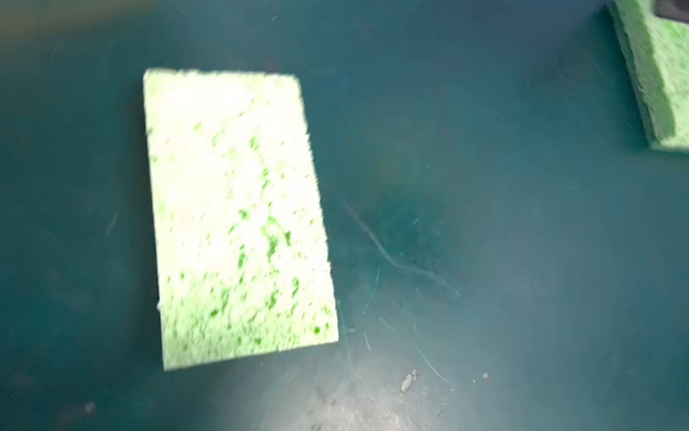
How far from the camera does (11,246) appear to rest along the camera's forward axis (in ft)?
0.46

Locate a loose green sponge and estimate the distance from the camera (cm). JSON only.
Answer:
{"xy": [236, 214], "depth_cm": 16.0}

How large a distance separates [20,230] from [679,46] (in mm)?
422

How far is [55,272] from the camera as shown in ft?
0.47

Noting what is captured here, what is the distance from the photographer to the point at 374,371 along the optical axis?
18.7 centimetres

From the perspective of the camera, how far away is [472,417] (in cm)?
20.0

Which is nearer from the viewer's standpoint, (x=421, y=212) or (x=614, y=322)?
(x=421, y=212)

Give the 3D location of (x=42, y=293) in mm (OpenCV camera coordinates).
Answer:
(-119, 29, 139)

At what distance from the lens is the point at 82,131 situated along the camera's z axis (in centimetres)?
16.2

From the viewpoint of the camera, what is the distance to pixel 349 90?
0.745ft

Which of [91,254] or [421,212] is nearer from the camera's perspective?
[91,254]

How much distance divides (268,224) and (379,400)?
0.09 metres

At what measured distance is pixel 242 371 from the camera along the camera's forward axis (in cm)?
16.3

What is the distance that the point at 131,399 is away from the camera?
14.3 cm

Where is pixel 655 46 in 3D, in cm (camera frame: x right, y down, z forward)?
(20.6, -10.7, 32.1)

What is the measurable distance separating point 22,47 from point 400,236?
0.20 meters

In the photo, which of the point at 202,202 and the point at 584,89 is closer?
the point at 202,202

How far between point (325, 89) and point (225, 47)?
0.06m
